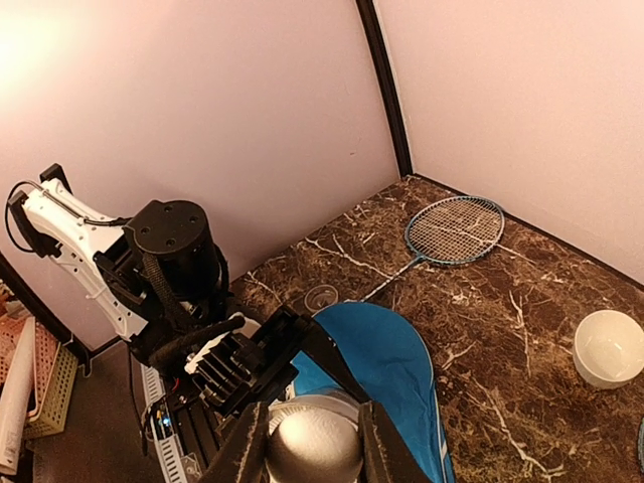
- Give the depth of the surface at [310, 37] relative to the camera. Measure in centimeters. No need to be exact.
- About 69cm from the camera.
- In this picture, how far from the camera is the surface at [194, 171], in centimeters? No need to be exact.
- Approximately 70cm.
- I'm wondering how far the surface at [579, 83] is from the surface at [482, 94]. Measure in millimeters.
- Close to 221mm.
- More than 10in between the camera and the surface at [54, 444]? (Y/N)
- Y
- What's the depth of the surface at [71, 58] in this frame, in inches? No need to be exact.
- Estimated at 19in.
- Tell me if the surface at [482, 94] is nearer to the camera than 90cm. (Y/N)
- Y
